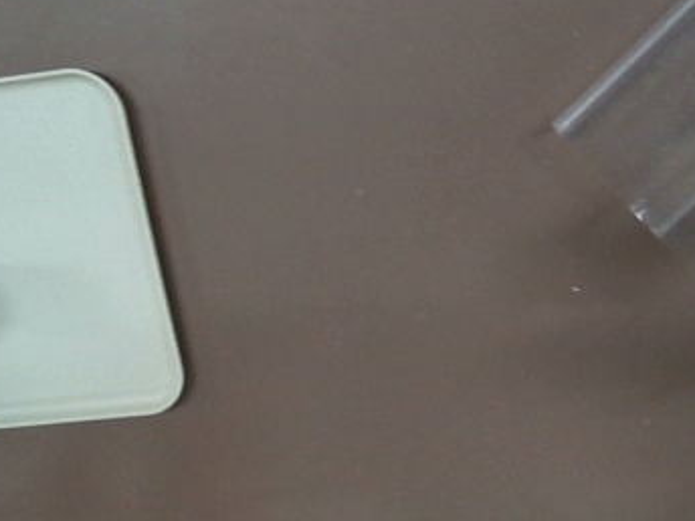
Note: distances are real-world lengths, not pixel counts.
distance from the point at <611, 503> to the point at <225, 19>? Tell me briefly. -> Roughly 47.2 centimetres in a straight line.
Distance between the point at <37, 67> and the point at <427, 33> please
Tell me briefly. -> Looks like 27.9 centimetres.
Any idea how far the point at <324, 120> is from the point at <407, 443>? Tell me briefly. -> Around 26.0 centimetres.
Depth reading at the point at <427, 33>? Tell me briefly. -> The point at <427, 33> sits about 53.5 centimetres away.
Are the camera and the point at <324, 120> more than 90 centimetres apart? (yes/no) -> No
How far off is the point at <225, 19> from whoever took this picture? Tell me briefly. -> The depth is 55.4 centimetres.
